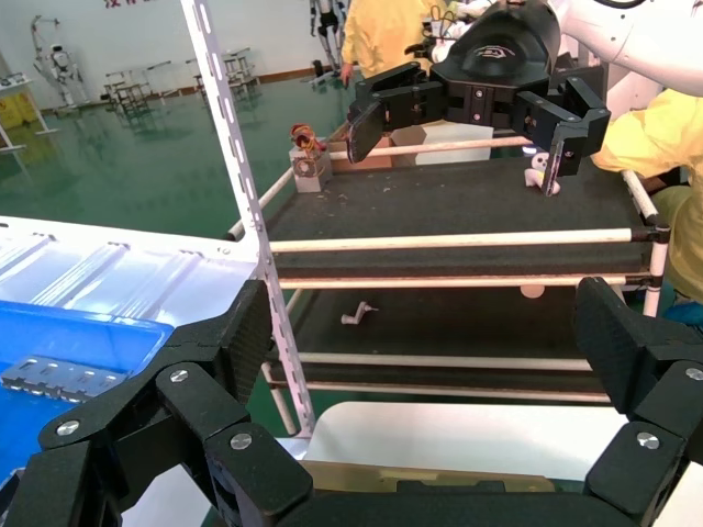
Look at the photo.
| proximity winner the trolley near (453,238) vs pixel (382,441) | pixel (382,441) |
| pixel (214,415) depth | 9 centimetres |
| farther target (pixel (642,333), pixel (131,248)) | pixel (131,248) |
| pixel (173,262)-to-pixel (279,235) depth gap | 72 centimetres |
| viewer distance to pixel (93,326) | 47 centimetres |
